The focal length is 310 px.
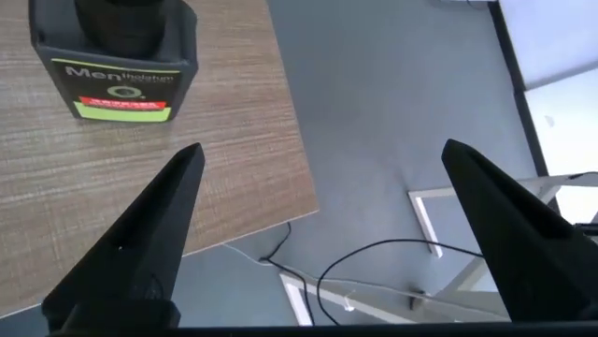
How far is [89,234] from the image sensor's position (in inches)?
7.60

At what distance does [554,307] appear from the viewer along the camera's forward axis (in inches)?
2.66

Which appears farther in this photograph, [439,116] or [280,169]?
[439,116]

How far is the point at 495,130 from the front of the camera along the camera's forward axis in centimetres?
183.8

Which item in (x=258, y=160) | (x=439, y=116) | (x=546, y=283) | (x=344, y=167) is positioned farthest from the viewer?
(x=439, y=116)

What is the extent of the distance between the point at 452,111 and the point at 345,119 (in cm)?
75.1

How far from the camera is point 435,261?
1.416 meters

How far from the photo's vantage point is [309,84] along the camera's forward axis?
3.732ft

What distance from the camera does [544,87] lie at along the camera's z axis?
1.930 m

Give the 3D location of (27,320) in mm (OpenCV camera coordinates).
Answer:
(-648, 366, 724)

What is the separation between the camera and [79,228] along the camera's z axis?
0.191 metres

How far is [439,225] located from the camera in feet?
4.719

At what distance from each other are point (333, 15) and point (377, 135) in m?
0.524

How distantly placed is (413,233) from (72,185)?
1.373m

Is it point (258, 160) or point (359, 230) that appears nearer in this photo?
point (258, 160)

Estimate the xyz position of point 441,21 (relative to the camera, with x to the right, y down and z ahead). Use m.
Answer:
(0.776, -0.786, 1.636)

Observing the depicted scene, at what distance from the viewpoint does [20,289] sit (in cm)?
17.2

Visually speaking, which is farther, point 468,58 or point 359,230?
point 468,58

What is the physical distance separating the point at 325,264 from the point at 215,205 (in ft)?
3.104

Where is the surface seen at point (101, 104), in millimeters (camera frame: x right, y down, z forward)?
(-111, -36, 171)

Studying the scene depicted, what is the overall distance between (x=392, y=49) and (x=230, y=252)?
1.136m

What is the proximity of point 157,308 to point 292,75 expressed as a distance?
3.647ft

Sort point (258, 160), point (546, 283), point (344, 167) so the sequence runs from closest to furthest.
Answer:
point (546, 283), point (258, 160), point (344, 167)
